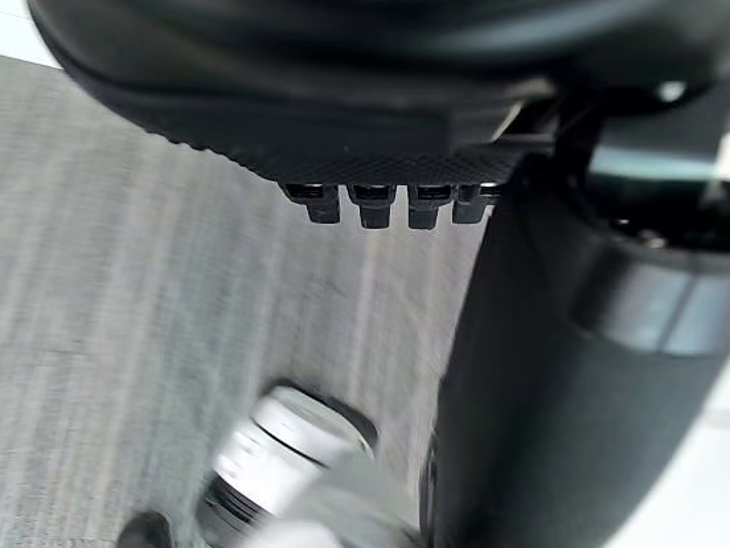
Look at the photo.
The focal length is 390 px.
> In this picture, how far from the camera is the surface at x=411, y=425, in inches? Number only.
24.8
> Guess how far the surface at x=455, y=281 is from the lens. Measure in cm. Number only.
69.2
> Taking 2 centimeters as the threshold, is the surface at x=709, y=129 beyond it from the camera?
Yep.
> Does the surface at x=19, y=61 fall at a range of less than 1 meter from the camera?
Yep.
